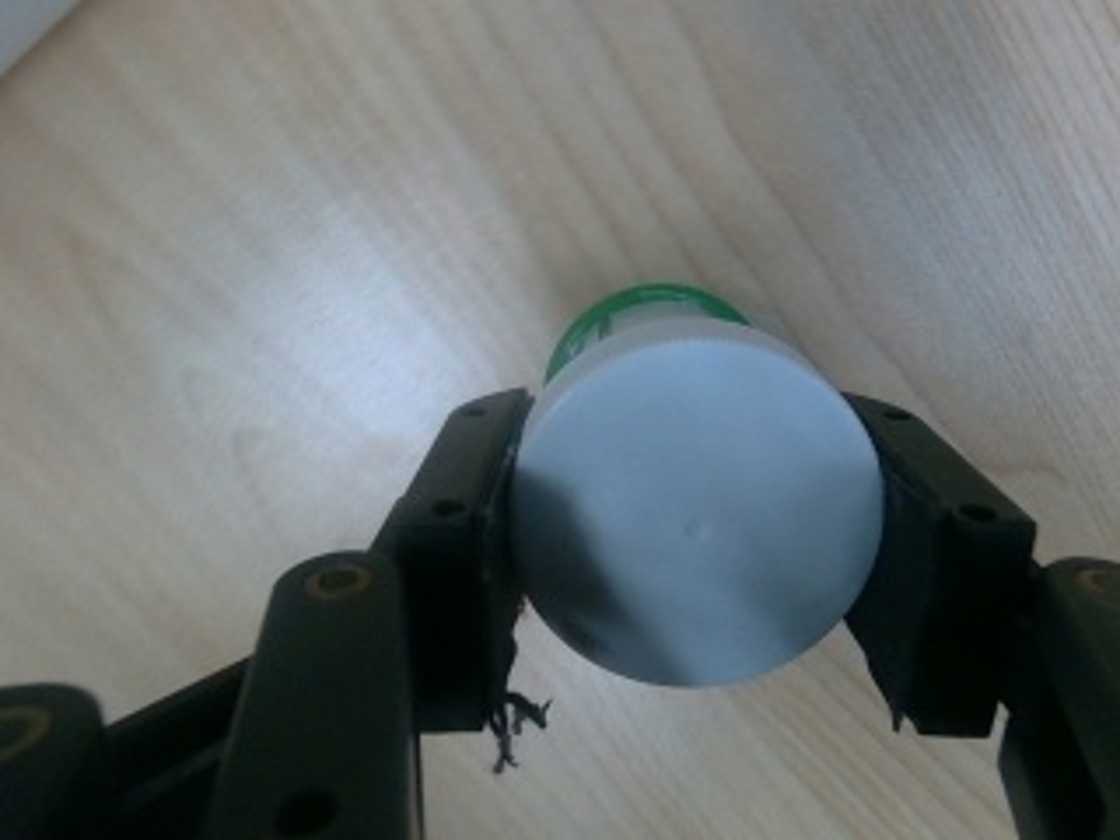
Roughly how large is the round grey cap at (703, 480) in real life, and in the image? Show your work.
Actual span: about 4.0 cm
Edges: (609, 669), (775, 337)
Span in the image = sqrt((775 - 609)^2 + (669 - 337)^2) = 371 px
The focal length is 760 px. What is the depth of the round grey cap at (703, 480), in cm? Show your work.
Depth = focal length * actual span / span in the image = 760 * 4.0 / 371 = 8.2 cm
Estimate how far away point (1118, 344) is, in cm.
15.2
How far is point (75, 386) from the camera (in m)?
0.149
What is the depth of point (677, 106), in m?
0.138
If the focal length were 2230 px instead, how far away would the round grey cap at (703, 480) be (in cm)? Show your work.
Depth = focal length * actual span / span in the image = 2230 * 4.0 / 371 = 24.0 cm
